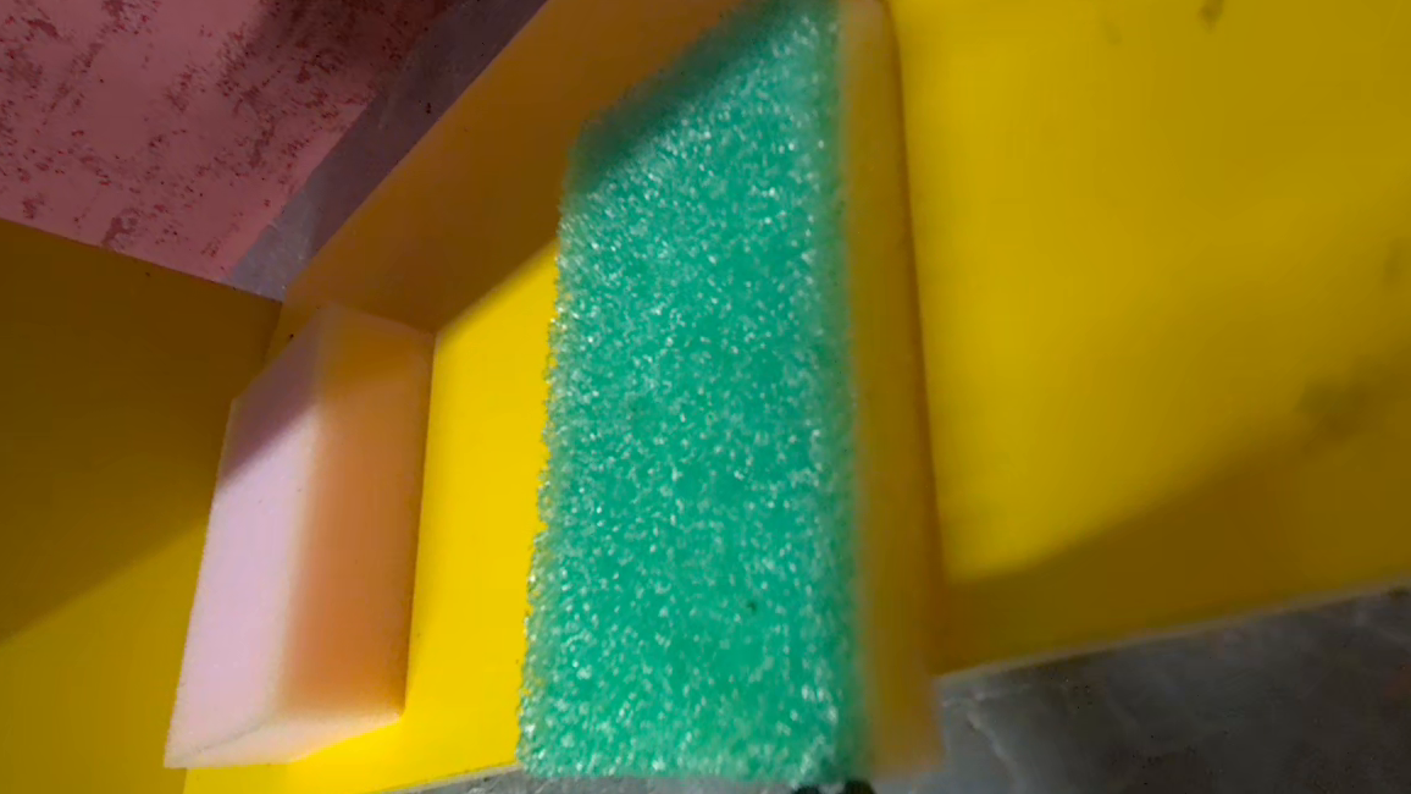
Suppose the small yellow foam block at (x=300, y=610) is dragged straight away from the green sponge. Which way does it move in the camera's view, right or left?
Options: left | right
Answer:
left
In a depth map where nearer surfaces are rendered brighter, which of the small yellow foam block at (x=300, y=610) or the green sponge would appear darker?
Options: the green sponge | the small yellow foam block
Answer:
the small yellow foam block
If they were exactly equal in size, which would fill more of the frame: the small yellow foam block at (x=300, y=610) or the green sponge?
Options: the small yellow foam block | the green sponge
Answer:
the green sponge
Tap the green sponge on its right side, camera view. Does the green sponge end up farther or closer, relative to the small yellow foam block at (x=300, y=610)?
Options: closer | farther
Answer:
closer
